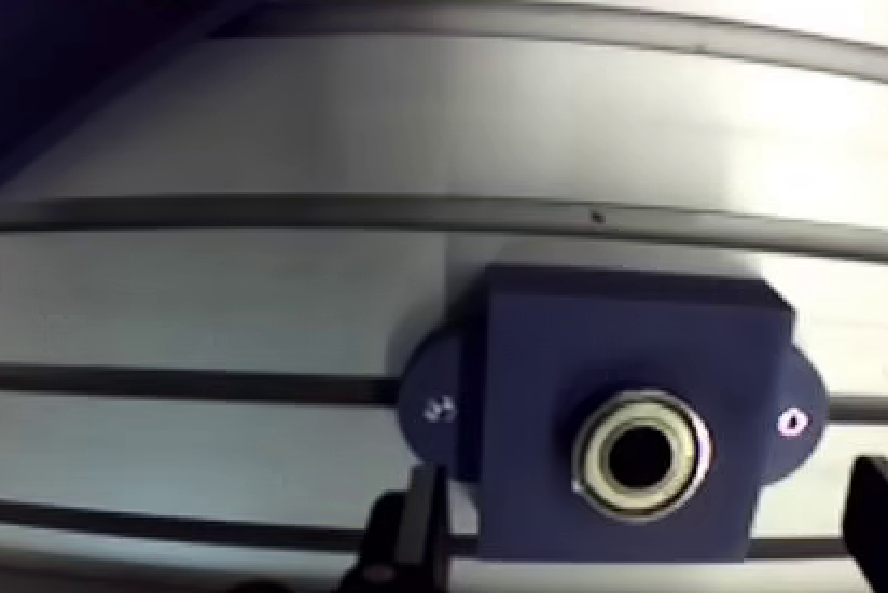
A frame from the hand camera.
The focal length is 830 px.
Query: Centring the metal bearing horizontally in the frame: does it need to travel right or left?
Result: Left.
Query: Is the dark blue housing narrow enough to be grasped by fingers that can open only to 5 centimetres?
Result: No.
Query: Tell me whether the metal bearing needs to go down or up in the image to reach the dark blue housing.
Result: Up.
